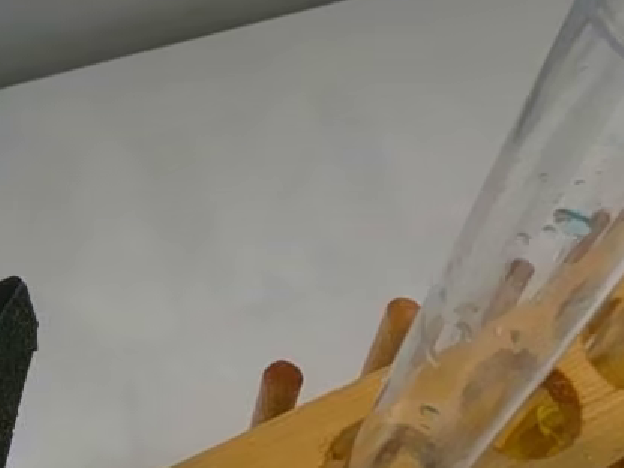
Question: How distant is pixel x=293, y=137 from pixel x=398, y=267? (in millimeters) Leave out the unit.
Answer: 63

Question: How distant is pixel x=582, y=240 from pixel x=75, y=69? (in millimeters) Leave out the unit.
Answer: 285

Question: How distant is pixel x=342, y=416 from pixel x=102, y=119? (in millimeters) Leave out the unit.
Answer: 194

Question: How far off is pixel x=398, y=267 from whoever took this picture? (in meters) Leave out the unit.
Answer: 0.308

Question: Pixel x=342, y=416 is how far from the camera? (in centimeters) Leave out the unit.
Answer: 16.7

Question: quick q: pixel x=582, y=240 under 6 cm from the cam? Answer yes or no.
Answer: no

